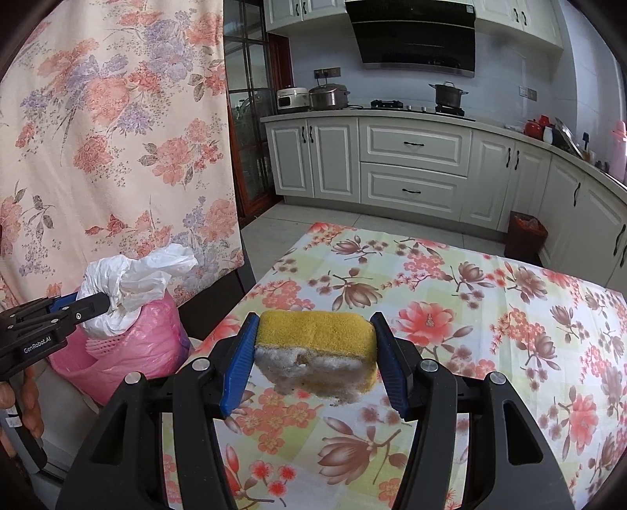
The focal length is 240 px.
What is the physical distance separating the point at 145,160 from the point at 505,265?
73.5 centimetres

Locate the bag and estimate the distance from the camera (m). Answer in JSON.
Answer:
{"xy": [125, 283], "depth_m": 0.159}

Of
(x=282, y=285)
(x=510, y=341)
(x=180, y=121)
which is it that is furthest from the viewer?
(x=180, y=121)

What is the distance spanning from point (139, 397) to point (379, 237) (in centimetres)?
42.9

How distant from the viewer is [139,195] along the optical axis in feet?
1.289

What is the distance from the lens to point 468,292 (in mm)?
301

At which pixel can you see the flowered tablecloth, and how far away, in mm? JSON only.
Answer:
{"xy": [470, 322], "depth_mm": 260}

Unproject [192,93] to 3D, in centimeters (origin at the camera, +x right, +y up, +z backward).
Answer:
(-29.5, 39.9, -42.6)

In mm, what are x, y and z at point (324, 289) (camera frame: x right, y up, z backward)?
(14, -43, -343)

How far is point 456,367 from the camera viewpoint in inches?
8.51

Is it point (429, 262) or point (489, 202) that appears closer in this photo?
point (429, 262)

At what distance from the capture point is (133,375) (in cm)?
5.9

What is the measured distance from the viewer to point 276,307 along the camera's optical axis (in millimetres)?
325

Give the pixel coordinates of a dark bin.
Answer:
(525,235)

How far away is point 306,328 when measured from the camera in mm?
105

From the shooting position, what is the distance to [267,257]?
1.477m

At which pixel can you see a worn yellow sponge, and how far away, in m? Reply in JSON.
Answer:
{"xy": [318, 345], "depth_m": 0.097}

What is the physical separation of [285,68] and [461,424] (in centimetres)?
253.3

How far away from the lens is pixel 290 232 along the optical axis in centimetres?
169.0

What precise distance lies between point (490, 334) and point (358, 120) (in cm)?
150.2

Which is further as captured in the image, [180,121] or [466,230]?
[466,230]
